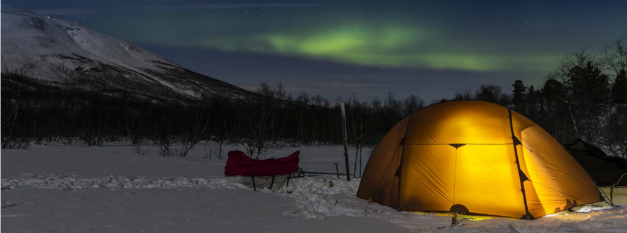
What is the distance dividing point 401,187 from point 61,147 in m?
27.0

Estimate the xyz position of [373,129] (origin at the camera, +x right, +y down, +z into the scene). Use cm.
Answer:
(788, 178, 5303)

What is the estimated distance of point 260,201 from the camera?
25.5ft

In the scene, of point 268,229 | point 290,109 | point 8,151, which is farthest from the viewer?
point 290,109

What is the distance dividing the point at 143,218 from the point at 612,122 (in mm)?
30698

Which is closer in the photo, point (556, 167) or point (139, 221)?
point (139, 221)

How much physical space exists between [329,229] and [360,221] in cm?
72

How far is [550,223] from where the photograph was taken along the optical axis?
604 centimetres

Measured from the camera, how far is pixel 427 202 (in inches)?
276

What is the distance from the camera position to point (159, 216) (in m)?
6.21

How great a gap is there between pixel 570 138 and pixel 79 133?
4535cm

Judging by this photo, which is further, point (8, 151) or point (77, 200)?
point (8, 151)

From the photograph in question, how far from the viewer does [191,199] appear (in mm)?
7816

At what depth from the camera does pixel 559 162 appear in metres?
7.10

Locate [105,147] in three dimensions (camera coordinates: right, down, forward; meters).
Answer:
(-15.66, 2.31, 30.25)

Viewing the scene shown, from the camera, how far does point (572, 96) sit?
110 ft

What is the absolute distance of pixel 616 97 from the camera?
3531 cm

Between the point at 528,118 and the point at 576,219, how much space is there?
1955 mm

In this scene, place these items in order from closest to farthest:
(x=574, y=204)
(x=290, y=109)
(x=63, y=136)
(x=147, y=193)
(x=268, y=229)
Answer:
(x=268, y=229), (x=574, y=204), (x=147, y=193), (x=63, y=136), (x=290, y=109)

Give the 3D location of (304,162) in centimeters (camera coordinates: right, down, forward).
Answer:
(-43, 224, 1933)

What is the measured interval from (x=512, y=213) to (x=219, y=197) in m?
5.35

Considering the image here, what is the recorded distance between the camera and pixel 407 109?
6819 centimetres

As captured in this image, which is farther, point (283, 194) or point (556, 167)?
point (283, 194)
